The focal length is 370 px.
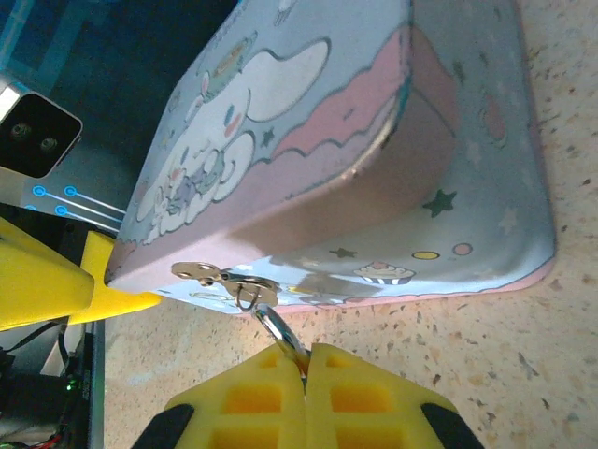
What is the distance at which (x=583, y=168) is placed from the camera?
0.324ft

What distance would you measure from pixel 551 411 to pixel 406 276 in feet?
0.146

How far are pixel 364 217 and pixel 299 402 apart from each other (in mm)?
35

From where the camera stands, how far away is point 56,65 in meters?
0.540

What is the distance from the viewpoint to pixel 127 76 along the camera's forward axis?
1.918 feet

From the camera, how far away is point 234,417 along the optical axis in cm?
6.1

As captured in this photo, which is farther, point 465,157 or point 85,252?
point 85,252

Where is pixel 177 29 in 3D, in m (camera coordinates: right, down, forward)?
(-0.202, -0.326, 0.594)

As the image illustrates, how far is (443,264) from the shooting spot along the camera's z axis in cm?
8.7

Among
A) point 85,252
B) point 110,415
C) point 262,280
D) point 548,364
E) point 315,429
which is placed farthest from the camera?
point 110,415

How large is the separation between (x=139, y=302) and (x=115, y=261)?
54mm

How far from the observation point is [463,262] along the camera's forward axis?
85 mm

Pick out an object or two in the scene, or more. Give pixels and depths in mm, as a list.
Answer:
- tiny dark padlock (274, 325): 85 mm

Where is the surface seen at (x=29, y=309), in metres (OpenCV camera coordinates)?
(-0.099, 0.029, 0.132)

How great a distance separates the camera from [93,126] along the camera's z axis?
587mm

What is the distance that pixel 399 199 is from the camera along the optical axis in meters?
0.061

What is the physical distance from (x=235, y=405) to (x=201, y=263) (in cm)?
4.5

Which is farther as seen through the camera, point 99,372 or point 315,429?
point 99,372
